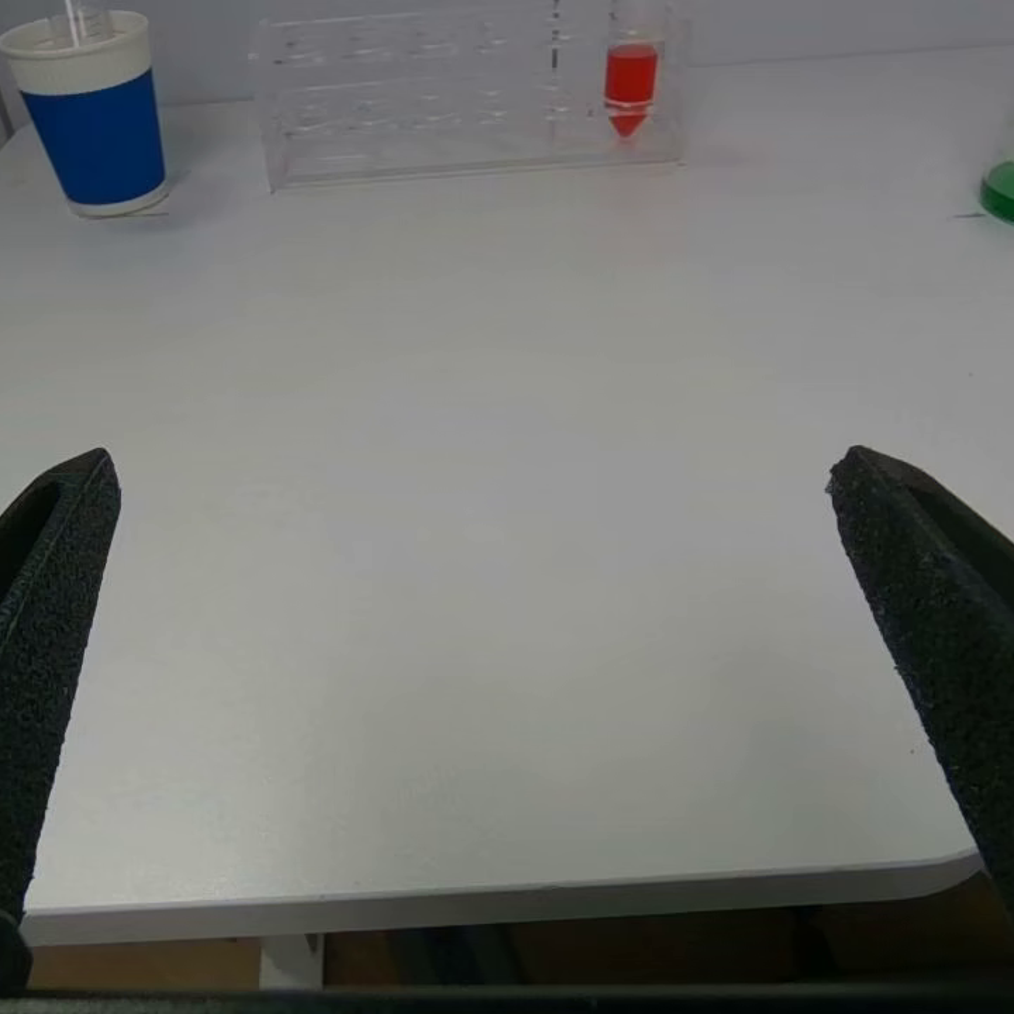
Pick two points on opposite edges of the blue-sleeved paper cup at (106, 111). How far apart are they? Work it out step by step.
Actual size ≈ 6.6 cm
Opposite edges: (32, 121), (155, 106)
Apparent size = √((155 - 32)² + (121 - 106)²) = 124 px
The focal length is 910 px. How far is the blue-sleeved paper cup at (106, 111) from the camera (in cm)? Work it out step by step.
Depth = focal length · actual size / apparent size = 910 · 6.6 / 124 = 48.4 cm
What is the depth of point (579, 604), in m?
0.278
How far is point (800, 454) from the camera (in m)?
0.325
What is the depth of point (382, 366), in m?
0.384
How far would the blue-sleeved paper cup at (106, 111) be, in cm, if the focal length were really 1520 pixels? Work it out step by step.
Depth = focal length · actual size / apparent size = 1520 · 6.6 / 124 = 80.9 cm
